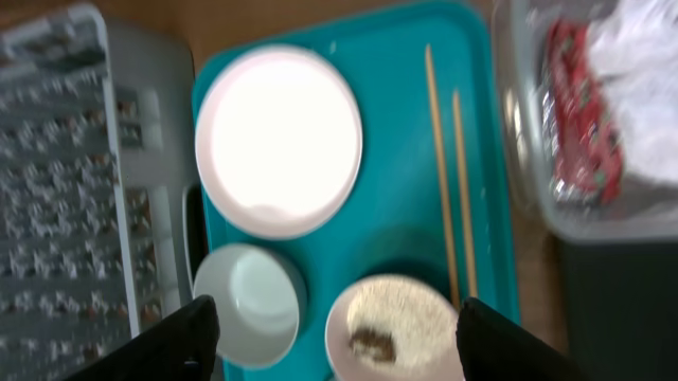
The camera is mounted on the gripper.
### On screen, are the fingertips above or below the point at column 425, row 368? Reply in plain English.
In the photo, the fingertips are above the point at column 425, row 368.

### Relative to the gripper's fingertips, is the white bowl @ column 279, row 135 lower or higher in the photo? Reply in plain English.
In the photo, the white bowl @ column 279, row 135 appears higher than the gripper's fingertips.

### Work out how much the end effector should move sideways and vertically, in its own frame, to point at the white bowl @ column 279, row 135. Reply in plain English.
Shift 2.4 in left and 1.0 in down.

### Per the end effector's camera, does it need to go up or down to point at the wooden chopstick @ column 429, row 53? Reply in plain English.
Camera frame says up.

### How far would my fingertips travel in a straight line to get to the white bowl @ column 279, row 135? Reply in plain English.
It measures 11.0 in.

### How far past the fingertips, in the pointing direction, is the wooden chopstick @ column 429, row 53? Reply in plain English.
The wooden chopstick @ column 429, row 53 is 10.1 in ahead.

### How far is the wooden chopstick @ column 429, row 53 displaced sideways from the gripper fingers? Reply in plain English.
It's 3.2 in right.

